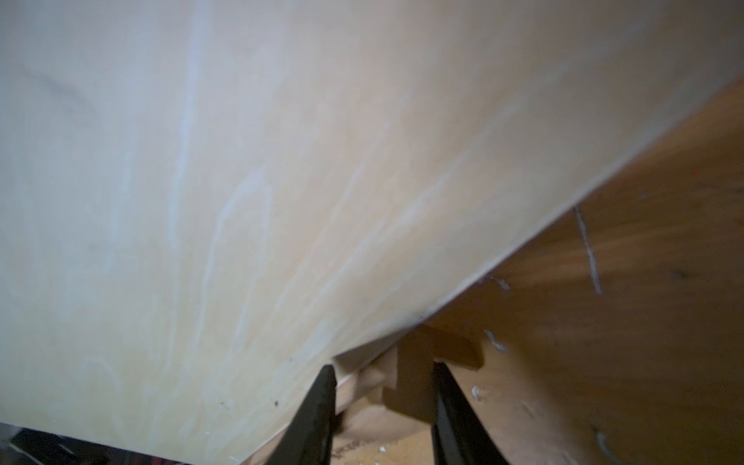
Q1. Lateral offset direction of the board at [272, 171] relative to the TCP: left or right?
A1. left

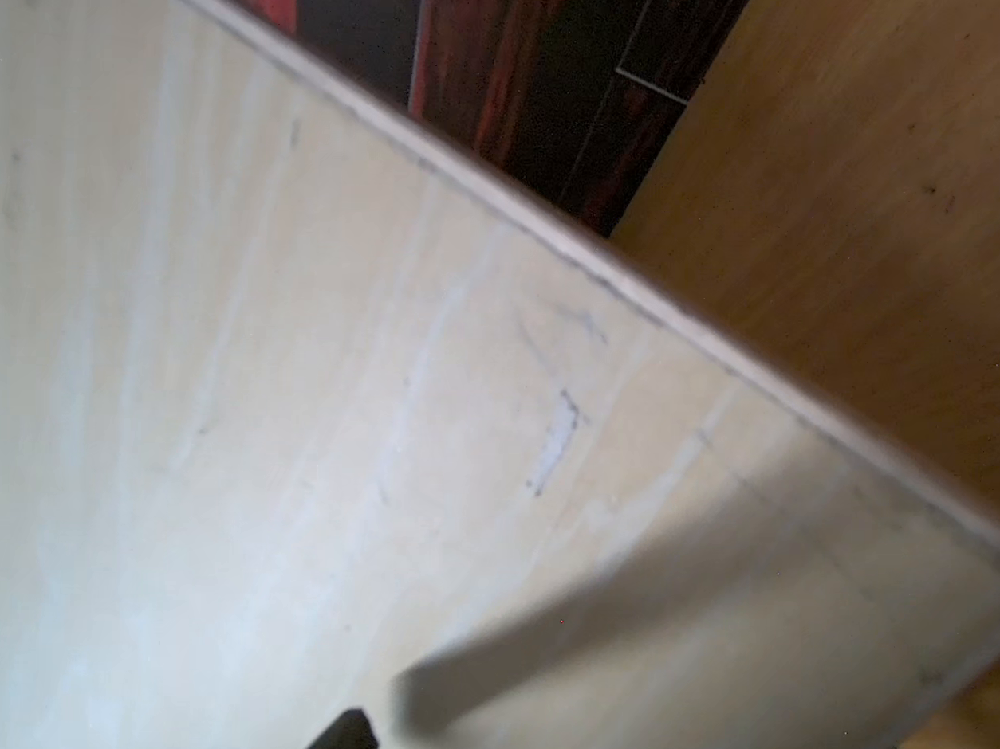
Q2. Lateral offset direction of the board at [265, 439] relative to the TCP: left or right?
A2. left

